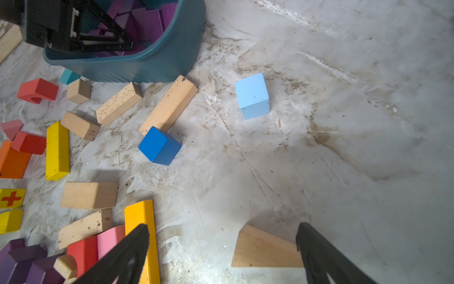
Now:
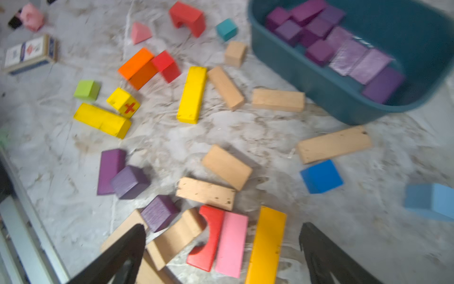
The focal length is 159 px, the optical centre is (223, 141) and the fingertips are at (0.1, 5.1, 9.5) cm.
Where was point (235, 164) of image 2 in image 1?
[83, 188]
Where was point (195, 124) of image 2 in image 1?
[69, 173]
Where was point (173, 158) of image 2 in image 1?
[59, 216]
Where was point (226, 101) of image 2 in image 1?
[81, 136]
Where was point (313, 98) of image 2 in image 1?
[145, 80]
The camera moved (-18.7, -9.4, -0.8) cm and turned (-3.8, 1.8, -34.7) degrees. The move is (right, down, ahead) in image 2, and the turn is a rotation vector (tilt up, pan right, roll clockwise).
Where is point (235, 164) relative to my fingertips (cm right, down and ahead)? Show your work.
In image 1: (83, 188)
Lens distortion: small
With the camera's turn undone = (83, 188) rotated by (3.8, -1.8, 34.7) degrees = (75, 87)
Disparity in x = 75 - 235 = -160 px
Pixels from centre = 75 - 223 = -148 px
Depth = (focal length * move right - pixels from centre * move ahead) / disparity = (159 * (-18.7) - (-148) * (-0.8)) / (-160) = (-2973.3 - 118.4) / (-160) = -3091.7 / (-160) = 19.3 cm
Right of the camera = (x - centre x) * depth / focal length = (235 - 223) * 19.3 / 159 = 1.5 cm
Down from the camera = (y - centre y) * depth / focal length = (164 - 141) * 19.3 / 159 = 2.8 cm
From the fingertips = (right, down, depth) - fingertips = (1.5, 2.8, 19.3) - (0.1, 5.1, 9.5) = (1.4, -2.3, 9.8) cm
Is that point where the fingertips would close? no
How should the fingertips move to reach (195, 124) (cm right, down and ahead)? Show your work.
In image 1: (69, 173)
Lens distortion: small
With the camera's turn undone = (69, 173) rotated by (3.8, -1.8, 34.7) degrees = (71, 65)
Disparity in x = 71 - 195 = -124 px
Pixels from centre = 71 - 223 = -152 px
Depth = (focal length * move right - pixels from centre * move ahead) / disparity = (159 * (-18.7) - (-152) * (-0.8)) / (-124) = (-2973.3 - 121.6) / (-124) = -3094.9 / (-124) = 25.0 cm
Right of the camera: about -4.4 cm
Down from the camera: about -2.4 cm
From the fingertips = (right, down, depth) - fingertips = (-4.4, -2.4, 25.0) - (0.1, 5.1, 9.5) = (-4.5, -7.5, 15.5) cm
Is that point where the fingertips would close? no
